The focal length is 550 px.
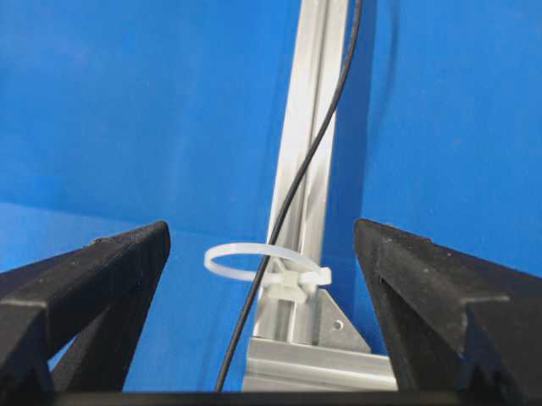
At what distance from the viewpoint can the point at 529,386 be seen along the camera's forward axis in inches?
2.59

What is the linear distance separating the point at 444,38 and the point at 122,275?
326 mm

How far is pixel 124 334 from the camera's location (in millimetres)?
124

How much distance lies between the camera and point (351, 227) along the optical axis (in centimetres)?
32.0

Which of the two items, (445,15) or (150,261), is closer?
(150,261)

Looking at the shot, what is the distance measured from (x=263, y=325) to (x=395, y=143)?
0.477 feet

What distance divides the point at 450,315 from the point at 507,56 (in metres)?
0.327

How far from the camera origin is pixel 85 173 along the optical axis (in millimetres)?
340

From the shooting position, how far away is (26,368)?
0.248 feet

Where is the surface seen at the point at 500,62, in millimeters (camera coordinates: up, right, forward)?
(98, 153, 363)

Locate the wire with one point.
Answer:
(292, 195)

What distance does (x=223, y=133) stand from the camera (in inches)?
13.70

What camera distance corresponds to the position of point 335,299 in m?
0.303

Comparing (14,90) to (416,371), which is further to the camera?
(14,90)

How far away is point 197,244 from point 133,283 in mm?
195

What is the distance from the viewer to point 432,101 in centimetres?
35.3

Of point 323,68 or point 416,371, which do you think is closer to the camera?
point 416,371

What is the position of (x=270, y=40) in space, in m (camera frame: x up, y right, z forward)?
(0.117, 0.002, 0.377)
